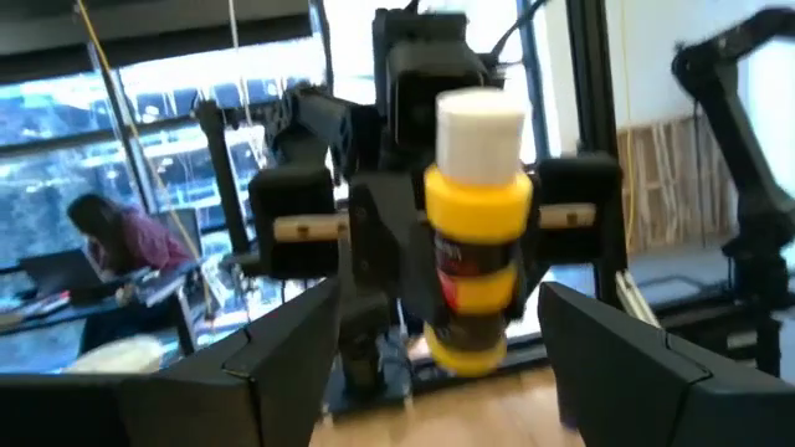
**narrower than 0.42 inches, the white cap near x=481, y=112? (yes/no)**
No.

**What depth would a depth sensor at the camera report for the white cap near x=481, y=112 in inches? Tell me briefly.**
It's roughly 4.3 inches from the lens.

